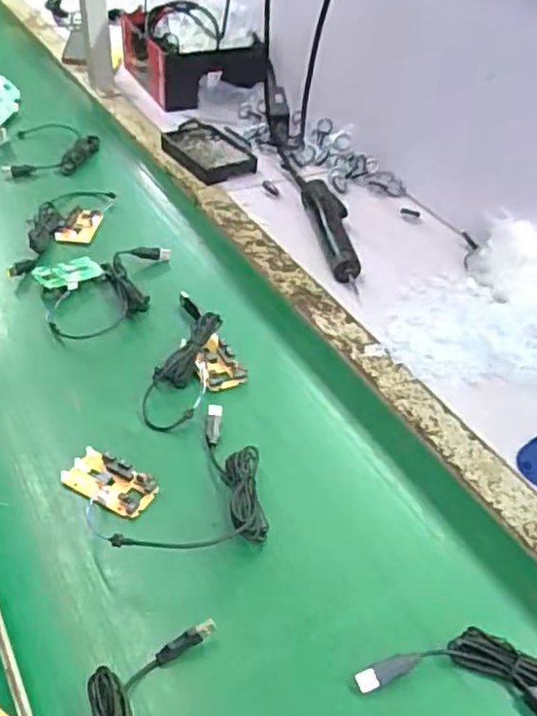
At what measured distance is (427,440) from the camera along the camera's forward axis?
0.622m

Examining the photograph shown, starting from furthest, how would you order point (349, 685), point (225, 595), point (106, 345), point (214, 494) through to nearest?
point (106, 345) > point (214, 494) > point (225, 595) > point (349, 685)

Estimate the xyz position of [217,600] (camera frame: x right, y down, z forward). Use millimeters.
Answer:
(-40, 190, 470)

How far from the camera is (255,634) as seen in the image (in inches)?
17.81

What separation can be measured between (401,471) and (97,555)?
286 millimetres

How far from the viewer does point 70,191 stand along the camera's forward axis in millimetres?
980

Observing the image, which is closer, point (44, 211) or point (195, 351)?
point (195, 351)

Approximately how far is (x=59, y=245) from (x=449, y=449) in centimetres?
55.5

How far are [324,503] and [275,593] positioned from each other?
103 millimetres

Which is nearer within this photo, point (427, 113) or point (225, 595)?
point (225, 595)

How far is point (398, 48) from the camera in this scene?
1.182m

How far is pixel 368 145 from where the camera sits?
4.138 feet

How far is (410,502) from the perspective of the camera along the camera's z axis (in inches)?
22.16

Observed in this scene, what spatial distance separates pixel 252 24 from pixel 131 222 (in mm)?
579

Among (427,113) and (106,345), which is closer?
(106,345)

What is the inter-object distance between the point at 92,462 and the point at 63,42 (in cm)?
129.9

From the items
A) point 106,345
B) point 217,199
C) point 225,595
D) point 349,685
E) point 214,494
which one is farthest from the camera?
point 217,199

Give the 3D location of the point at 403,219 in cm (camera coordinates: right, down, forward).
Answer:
(19.0, -19.1, 96.5)

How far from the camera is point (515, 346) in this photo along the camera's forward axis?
2.385 feet

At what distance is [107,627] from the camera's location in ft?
1.443

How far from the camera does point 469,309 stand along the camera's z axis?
30.27 inches

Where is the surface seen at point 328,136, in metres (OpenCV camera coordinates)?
(0.095, -0.357, 1.124)

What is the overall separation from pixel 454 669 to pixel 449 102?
988mm
